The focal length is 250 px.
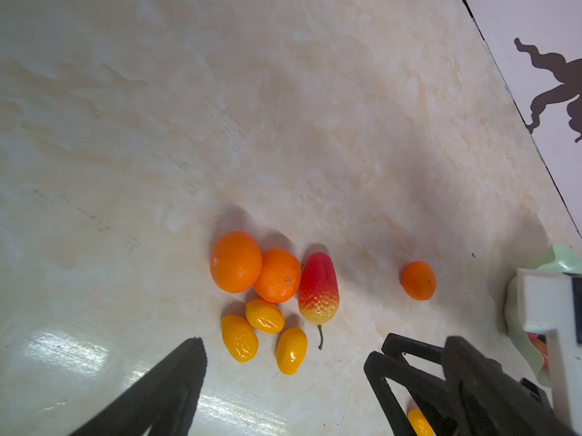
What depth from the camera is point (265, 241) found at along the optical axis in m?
0.239

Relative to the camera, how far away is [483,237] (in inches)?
15.00

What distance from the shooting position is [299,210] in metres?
0.253

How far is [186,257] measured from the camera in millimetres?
215

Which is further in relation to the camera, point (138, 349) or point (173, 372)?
point (138, 349)

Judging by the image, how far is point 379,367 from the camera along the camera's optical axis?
0.550 ft

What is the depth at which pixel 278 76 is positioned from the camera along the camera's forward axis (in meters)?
0.243

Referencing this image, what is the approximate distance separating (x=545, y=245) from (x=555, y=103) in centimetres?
26.7

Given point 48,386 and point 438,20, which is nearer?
point 48,386

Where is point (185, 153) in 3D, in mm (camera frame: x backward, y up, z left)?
(-214, 48, 83)

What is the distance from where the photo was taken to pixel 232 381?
0.754 feet

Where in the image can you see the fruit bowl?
(558, 260)

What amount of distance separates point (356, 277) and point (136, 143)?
0.767 feet

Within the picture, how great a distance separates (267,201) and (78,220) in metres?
0.132

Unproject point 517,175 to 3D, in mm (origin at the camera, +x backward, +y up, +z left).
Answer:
(-428, 76, -429)

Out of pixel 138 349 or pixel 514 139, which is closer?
pixel 138 349

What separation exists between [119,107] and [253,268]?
0.145 meters

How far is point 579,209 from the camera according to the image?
0.555 meters
